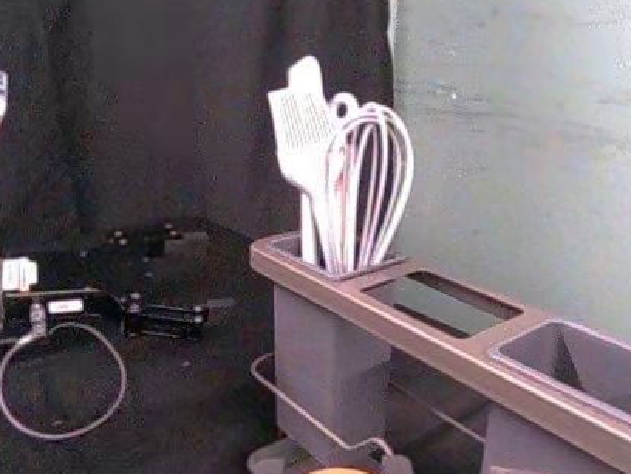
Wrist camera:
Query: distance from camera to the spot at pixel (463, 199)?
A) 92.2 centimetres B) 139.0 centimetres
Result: A) 92.2 centimetres
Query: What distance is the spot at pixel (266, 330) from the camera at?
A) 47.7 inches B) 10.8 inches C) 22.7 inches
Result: C) 22.7 inches
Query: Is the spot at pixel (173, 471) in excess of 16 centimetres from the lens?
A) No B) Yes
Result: B) Yes
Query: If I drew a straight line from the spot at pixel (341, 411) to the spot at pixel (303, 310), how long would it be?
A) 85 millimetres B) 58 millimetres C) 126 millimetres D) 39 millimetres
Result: B) 58 millimetres
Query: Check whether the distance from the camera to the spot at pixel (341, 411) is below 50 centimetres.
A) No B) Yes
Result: B) Yes
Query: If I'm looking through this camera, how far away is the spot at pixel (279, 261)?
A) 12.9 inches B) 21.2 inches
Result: A) 12.9 inches
